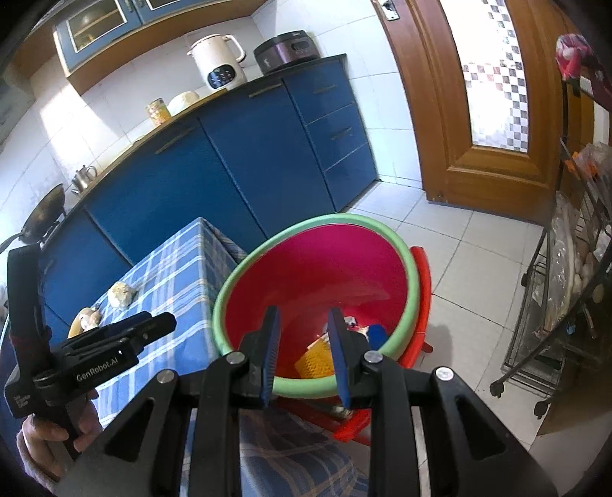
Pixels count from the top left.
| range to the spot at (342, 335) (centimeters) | 9 |
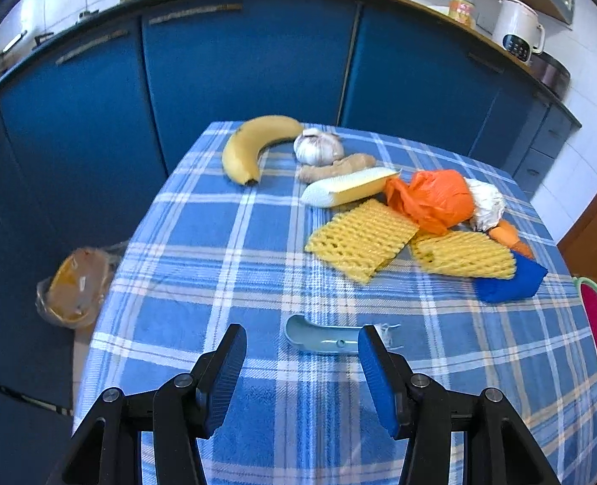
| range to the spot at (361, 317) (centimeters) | 17 |
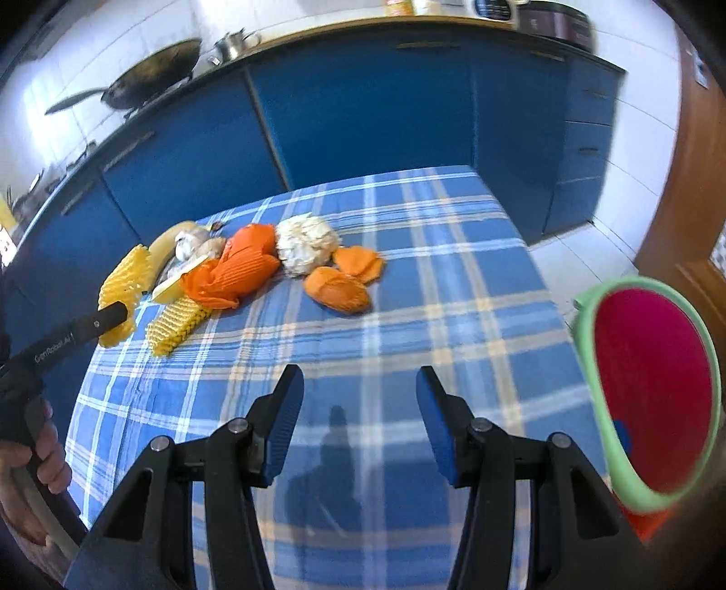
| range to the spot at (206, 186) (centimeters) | 49 |
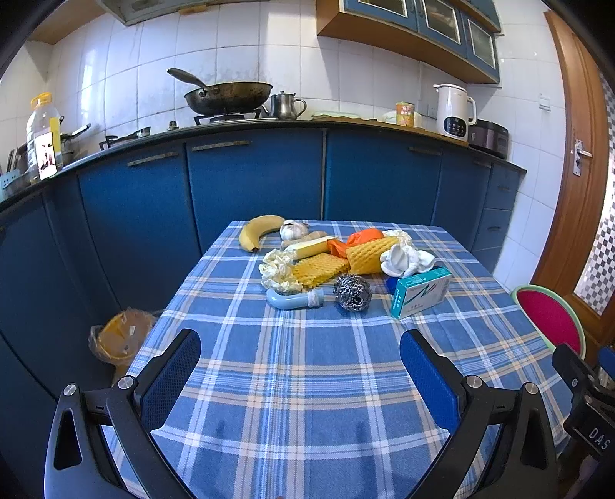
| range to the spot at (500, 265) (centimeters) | 114 |
